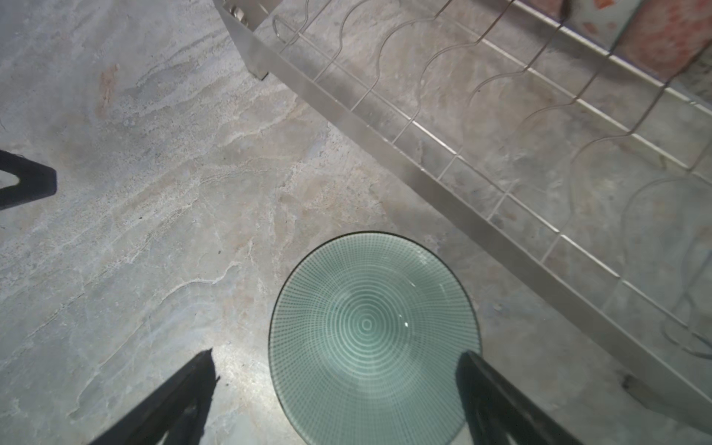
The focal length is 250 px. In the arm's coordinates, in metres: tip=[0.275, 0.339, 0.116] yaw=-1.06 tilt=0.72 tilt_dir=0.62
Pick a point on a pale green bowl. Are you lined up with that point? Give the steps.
Pale green bowl: at (373, 334)
Spot straight below the gripper: (342, 339)
Gap right in the image ≈ 0.018 m
Gap up in the image ≈ 0.002 m
Image right, in the arm's axes = (cos(yaw), sin(yaw)) = (cos(-1.06), sin(-1.06)) = (0.489, -0.872)
Image up, in the arm's axes = (-sin(yaw), cos(yaw)) = (0.872, 0.489)
Move = gap right × image right + gap up × image up = 0.018 × (0.489, -0.872) + 0.002 × (0.872, 0.489) = (0.011, -0.015) m
Target = tip + move = (0.275, 0.339) + (0.011, -0.015) = (0.286, 0.324) m
Distance to move = √(0.011² + (-0.015)²) = 0.019 m
Lined up (within 0.02 m)? 0.019 < 0.02, so yes
